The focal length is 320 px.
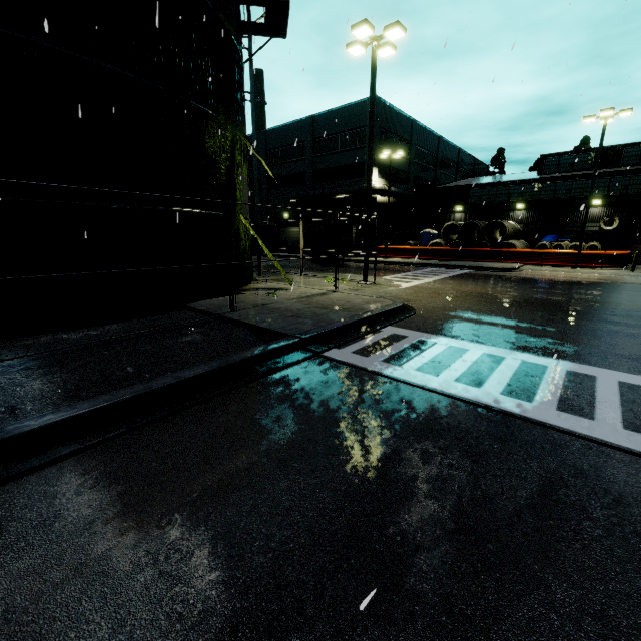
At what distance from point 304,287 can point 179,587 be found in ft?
38.0

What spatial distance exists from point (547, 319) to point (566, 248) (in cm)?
2267

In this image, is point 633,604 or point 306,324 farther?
point 306,324

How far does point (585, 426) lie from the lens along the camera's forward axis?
13.5 ft

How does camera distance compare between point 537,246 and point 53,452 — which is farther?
point 537,246

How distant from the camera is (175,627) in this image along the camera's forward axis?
1975 millimetres

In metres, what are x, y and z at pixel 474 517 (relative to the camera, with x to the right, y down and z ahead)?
(1.32, 1.70, 2.76)

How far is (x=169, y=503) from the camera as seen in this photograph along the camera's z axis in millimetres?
2891

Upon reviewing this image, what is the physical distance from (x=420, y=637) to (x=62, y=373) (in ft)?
19.8

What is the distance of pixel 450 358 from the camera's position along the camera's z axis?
640cm

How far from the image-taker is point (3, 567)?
233 cm

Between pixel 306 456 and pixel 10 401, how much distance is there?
14.6ft

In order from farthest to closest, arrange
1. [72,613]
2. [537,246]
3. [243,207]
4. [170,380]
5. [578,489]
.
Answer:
[537,246], [243,207], [170,380], [578,489], [72,613]

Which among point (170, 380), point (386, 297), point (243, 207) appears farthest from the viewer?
point (243, 207)

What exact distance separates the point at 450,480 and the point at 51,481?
3.93 metres

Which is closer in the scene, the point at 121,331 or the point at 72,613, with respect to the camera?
the point at 72,613

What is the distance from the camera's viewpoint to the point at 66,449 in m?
3.51

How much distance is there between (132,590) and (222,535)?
2.11 ft

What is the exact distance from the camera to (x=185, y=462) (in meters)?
3.42

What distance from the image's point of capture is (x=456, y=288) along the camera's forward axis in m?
15.0

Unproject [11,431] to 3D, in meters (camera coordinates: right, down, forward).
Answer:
(-3.33, 1.19, 3.45)

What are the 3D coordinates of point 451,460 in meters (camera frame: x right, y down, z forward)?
(1.41, 1.51, 3.47)

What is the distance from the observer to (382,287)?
14.4m
